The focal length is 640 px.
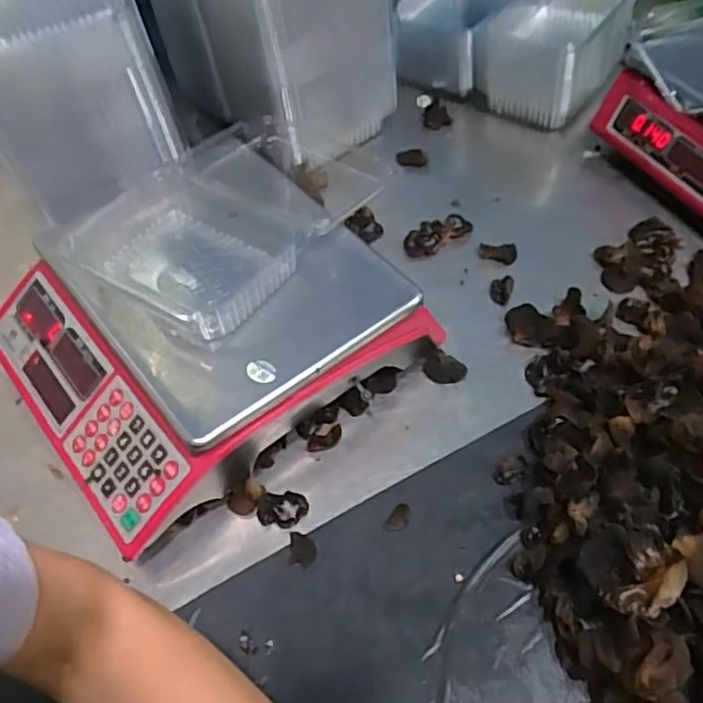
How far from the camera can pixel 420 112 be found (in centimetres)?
86.9

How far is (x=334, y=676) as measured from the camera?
1.461 ft

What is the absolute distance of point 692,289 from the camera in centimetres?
61.7

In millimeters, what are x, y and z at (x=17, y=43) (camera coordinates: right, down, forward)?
(-324, -297, 677)

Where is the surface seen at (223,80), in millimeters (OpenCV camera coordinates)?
(-150, -321, 810)

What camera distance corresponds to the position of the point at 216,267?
56.9 cm

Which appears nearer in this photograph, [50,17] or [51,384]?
[51,384]

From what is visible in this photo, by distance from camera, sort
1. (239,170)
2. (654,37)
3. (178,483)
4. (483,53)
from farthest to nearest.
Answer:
1. (483,53)
2. (654,37)
3. (239,170)
4. (178,483)

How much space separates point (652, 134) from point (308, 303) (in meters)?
0.452

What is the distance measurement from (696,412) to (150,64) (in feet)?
1.919

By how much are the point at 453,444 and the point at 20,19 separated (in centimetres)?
61.1

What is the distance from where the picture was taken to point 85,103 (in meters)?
0.660

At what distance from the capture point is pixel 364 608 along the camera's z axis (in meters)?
0.476

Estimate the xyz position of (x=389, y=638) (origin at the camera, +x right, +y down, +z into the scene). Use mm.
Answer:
(30, 217, 459)

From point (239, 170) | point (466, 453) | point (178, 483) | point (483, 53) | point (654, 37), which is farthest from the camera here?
point (483, 53)

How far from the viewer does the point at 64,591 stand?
0.318 metres

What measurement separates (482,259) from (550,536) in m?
0.318

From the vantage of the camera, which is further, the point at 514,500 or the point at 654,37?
the point at 654,37

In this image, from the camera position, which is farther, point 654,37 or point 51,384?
point 654,37

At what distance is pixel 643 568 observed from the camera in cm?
39.8

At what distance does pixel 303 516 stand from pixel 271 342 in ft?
0.482

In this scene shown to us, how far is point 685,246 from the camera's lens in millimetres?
660

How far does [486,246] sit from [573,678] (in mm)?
434
